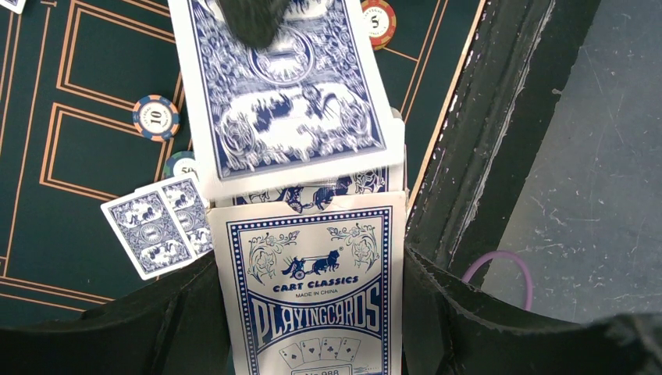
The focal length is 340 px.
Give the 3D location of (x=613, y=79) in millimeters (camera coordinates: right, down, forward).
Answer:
(300, -120, 358)

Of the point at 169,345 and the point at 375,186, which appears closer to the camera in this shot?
the point at 169,345

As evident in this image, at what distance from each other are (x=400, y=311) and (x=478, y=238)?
0.290m

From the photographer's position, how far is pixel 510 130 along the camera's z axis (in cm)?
35.6

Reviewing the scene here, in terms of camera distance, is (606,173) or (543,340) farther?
(606,173)

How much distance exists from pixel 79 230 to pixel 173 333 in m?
0.331

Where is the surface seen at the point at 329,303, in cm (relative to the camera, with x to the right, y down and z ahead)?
(-0.2, 4.0, 11.9)

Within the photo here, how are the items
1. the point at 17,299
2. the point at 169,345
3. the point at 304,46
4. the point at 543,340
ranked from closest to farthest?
the point at 543,340, the point at 169,345, the point at 304,46, the point at 17,299

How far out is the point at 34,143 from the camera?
0.308 metres

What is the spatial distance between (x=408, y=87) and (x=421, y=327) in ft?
0.937

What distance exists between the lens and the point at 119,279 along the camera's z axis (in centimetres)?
34.2

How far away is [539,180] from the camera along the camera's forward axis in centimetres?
37.1

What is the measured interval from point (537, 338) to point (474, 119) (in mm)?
344

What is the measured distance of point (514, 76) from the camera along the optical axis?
13.62 inches

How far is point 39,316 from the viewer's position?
34.0cm

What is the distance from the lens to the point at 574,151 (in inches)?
14.53

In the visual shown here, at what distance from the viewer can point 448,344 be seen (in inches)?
2.93

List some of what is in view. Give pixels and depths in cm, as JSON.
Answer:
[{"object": "blue-backed card", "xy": [286, 94], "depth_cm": 10.3}, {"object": "felt", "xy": [86, 242], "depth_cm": 33.1}, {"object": "blue-and-white playing-card box", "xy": [312, 297], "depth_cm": 11.7}]
